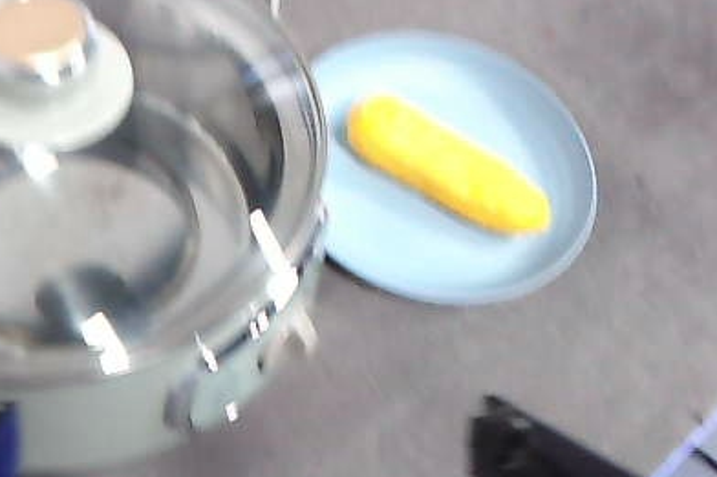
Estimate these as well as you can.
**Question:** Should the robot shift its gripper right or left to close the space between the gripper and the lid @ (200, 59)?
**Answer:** left

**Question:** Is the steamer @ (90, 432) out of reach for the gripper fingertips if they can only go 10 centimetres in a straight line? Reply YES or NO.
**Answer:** YES

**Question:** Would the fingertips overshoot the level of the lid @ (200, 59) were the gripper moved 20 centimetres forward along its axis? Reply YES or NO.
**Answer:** NO

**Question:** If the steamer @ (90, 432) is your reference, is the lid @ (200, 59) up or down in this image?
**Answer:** up

